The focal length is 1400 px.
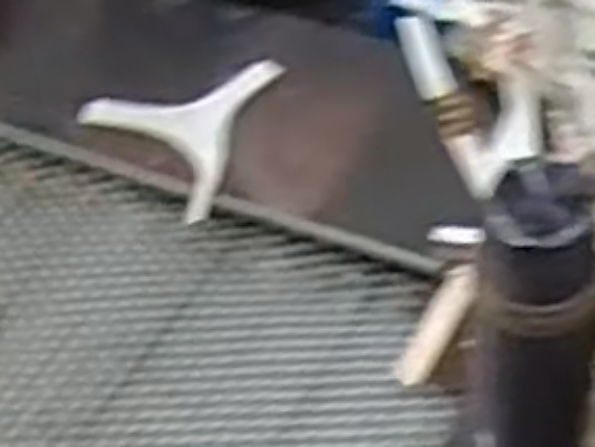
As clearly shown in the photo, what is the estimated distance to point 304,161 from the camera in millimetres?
1505

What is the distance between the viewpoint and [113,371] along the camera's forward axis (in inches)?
41.88

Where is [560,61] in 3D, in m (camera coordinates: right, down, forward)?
(0.214, -0.132, 1.147)

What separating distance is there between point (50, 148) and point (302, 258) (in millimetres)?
260

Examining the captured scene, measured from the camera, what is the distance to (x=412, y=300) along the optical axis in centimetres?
107.8

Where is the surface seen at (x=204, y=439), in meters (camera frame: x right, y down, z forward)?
(-0.067, 0.157, 1.008)

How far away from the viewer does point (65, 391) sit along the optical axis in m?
1.05

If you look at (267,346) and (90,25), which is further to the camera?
(90,25)

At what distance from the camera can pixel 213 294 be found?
1.11m

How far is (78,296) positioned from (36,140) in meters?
0.18

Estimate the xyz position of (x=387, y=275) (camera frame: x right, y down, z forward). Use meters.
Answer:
(0.071, 0.041, 1.107)

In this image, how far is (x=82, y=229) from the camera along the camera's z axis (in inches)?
45.81

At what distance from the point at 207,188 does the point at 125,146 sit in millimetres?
98

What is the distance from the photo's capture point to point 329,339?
41.65 inches

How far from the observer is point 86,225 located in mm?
1168

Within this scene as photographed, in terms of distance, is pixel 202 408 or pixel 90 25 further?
pixel 90 25

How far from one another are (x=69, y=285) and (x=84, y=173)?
0.406 feet

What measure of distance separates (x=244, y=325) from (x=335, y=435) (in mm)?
131

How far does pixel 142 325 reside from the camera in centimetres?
109.2

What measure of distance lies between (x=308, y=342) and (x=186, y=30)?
44.7cm
